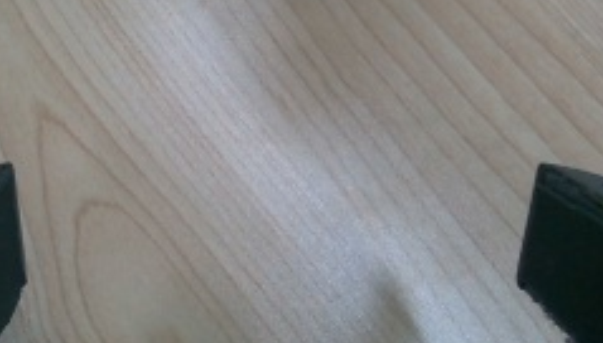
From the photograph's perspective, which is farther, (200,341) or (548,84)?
(548,84)

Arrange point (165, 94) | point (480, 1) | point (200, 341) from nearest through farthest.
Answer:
point (200, 341)
point (165, 94)
point (480, 1)

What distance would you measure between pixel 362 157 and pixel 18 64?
0.097 m

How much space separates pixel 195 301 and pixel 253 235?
2.1 cm

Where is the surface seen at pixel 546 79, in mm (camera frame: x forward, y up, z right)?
(162, 26, 67)

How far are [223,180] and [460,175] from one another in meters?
0.061

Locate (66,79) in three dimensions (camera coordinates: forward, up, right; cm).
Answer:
(14.2, 2.5, -6.4)

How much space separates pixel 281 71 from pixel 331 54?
0.016 m

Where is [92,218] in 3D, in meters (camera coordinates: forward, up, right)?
(0.130, -0.012, -0.052)

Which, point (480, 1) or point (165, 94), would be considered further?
point (480, 1)

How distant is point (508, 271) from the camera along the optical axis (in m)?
0.140

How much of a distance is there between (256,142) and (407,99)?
43mm

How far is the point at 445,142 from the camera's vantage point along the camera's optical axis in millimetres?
151

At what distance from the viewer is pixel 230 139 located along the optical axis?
0.142 meters

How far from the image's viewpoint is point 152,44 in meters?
0.149

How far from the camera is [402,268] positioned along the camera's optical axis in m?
0.137

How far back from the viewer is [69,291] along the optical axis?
123 mm

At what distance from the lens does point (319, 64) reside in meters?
0.154

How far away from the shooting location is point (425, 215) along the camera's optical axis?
0.467 ft

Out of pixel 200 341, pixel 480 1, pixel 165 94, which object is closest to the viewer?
pixel 200 341

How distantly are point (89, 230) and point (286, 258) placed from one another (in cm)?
4.8

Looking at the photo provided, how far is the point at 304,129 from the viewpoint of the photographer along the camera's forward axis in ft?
0.480

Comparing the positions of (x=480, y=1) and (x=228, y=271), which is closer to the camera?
(x=228, y=271)
